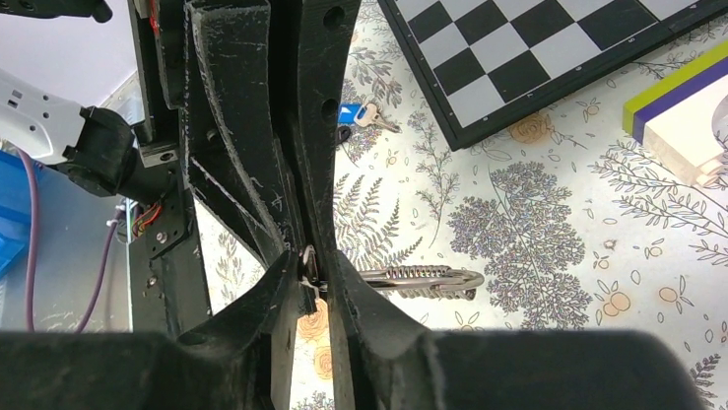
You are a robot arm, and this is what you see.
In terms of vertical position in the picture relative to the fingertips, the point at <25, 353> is further down.
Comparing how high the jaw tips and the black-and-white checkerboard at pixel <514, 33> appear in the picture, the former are lower.
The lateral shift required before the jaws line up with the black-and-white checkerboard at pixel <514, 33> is 16.4 centimetres right.
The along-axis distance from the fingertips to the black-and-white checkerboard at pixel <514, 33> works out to 24.8 centimetres.
